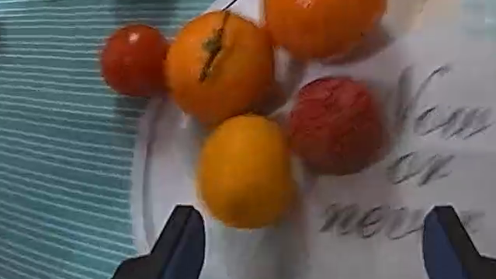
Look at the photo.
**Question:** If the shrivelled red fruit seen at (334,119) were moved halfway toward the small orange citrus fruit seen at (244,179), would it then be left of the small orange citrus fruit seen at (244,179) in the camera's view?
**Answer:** no

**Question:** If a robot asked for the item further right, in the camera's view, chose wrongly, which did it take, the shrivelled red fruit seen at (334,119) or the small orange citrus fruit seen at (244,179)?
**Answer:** the small orange citrus fruit

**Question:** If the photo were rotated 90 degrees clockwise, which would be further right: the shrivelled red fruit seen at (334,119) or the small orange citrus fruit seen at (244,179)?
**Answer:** the shrivelled red fruit

